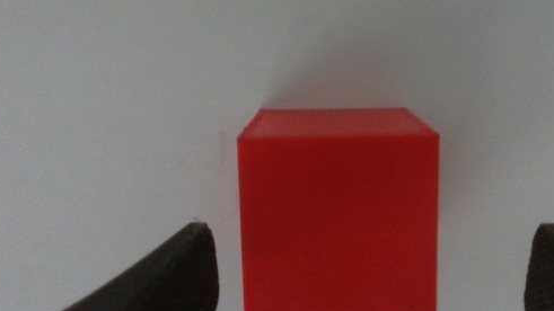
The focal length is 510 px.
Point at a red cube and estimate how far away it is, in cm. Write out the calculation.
Position in the image: (339, 216)
Edges: (241, 221), (438, 214)
Apparent size = sqrt((438 - 241)**2 + (221 - 214)**2) = 197 px
Physical size ~ 4.8 cm
Depth = focal length * physical size / apparent size = 510 * 4.8 / 197 = 12.4 cm
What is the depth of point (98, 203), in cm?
16.9
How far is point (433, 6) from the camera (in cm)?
16.2
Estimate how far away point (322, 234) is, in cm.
12.2
